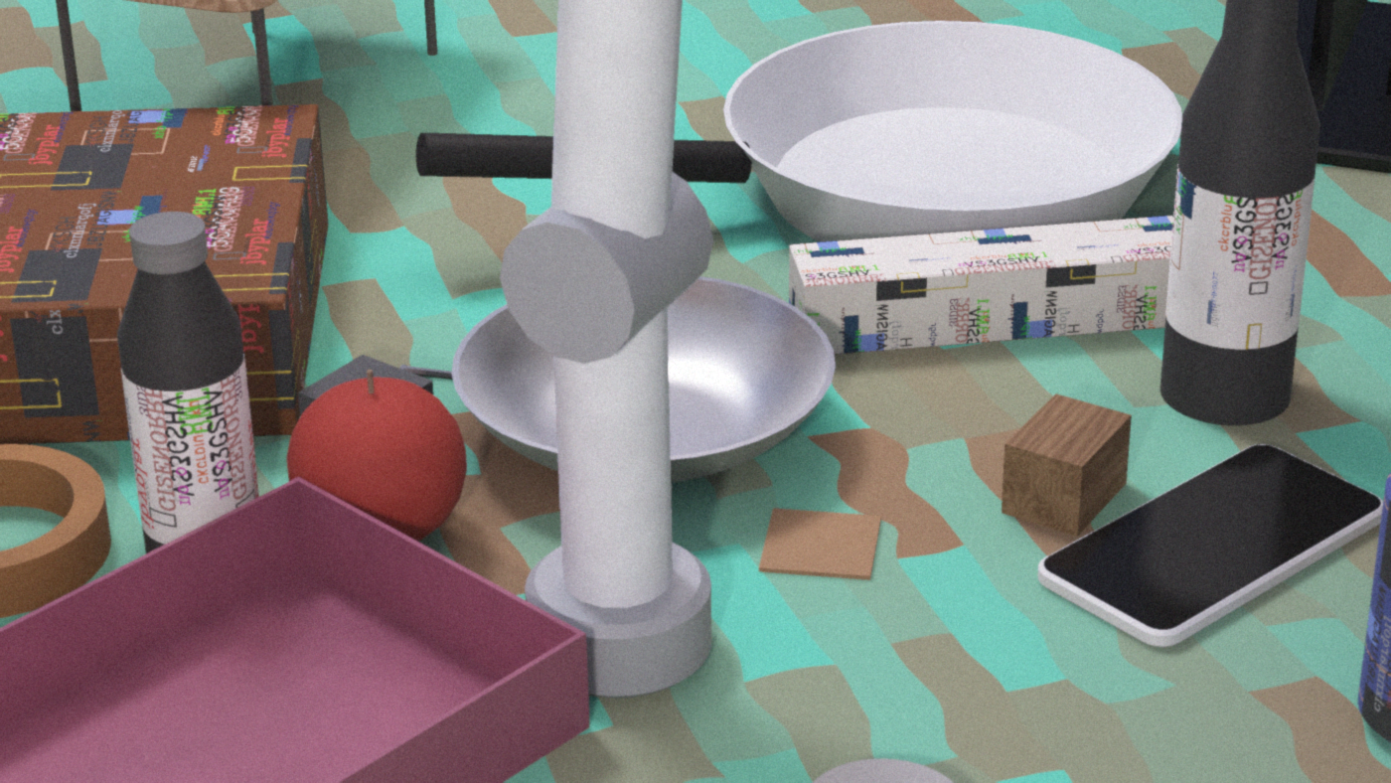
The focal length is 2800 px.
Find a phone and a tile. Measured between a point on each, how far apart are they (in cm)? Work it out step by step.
Phone: at (1210, 545), depth ≈ 117.6 cm
Tile: at (821, 544), depth ≈ 119.2 cm
Difference across the image ≈ 16.3 cm
Depth difference = 119.2 − 117.6 = 1.6 cm
Distance = √(difference across the image² + depth difference²) = √(16.3² + 1.6²) = 16.4 cm
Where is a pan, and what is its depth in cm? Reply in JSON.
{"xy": [910, 132], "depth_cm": 154.6}
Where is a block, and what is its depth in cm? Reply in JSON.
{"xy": [1065, 464], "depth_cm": 118.5}
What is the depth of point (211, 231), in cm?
130.5
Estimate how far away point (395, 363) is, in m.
1.337
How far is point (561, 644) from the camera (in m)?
1.057
